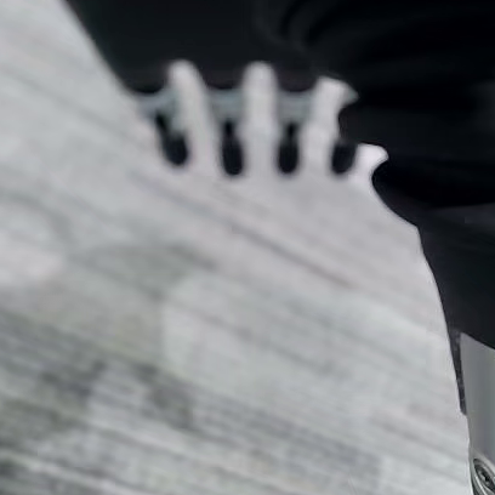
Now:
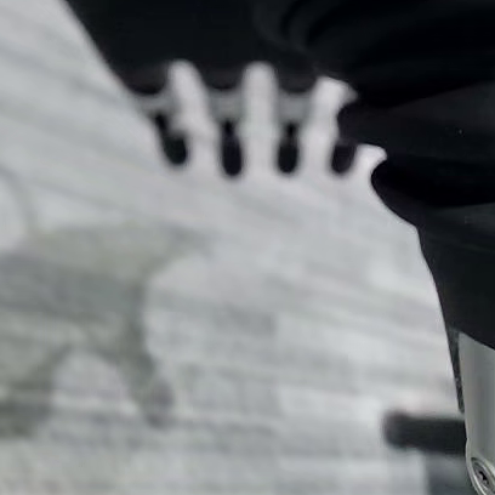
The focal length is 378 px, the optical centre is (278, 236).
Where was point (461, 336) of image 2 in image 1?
on the gripper
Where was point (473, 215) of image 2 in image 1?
on the gripper
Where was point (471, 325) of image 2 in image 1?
on the gripper
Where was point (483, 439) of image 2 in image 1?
on the gripper
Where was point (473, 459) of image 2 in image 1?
on the gripper
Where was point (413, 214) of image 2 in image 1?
on the gripper
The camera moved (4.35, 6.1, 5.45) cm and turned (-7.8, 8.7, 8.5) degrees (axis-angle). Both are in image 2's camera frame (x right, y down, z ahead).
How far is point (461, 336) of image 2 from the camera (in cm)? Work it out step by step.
In image 1: it moves with the camera, so can't triangulate
Depth ~ 10.0 cm
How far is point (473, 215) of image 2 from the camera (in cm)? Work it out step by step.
In image 1: it moves with the camera, so can't triangulate
Depth ~ 7.0 cm
